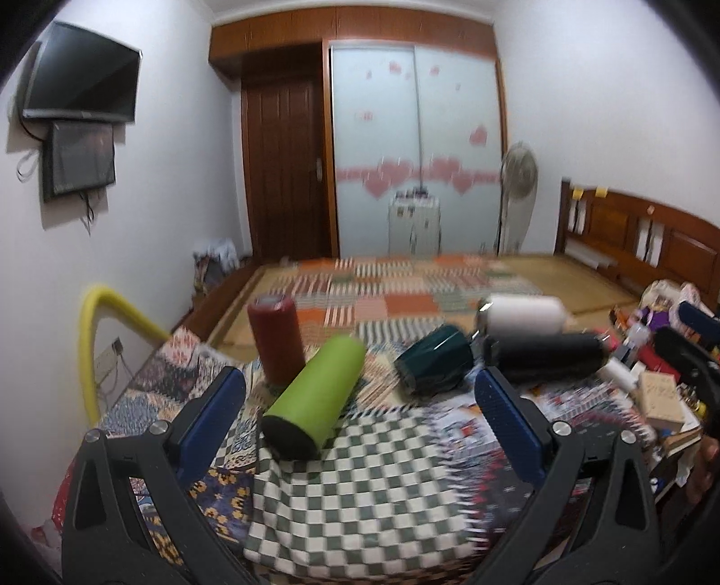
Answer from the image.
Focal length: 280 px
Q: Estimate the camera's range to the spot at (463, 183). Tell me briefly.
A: It's 83.1 in away.
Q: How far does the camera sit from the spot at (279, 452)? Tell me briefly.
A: Roughly 9.4 in.
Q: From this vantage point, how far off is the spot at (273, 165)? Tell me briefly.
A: About 99.4 in.
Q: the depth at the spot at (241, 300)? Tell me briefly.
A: Around 41.8 in.
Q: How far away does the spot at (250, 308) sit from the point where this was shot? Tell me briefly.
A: The spot at (250, 308) sits about 11.7 in away.
